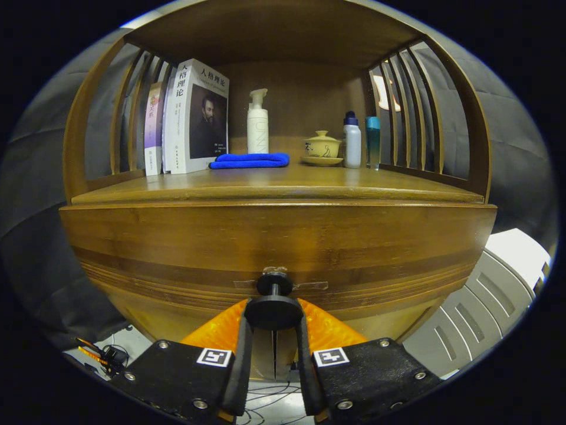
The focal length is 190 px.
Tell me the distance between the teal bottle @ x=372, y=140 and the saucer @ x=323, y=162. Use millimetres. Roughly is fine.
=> approx. 146 mm
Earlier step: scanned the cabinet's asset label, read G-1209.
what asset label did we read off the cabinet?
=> The cabinet's asset label read G-1209.
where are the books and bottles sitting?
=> on an open cabinet shelf
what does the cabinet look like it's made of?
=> brown wood, maybe bamboo
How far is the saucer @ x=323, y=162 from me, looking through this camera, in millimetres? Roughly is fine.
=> approx. 348 mm
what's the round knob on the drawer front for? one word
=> opening
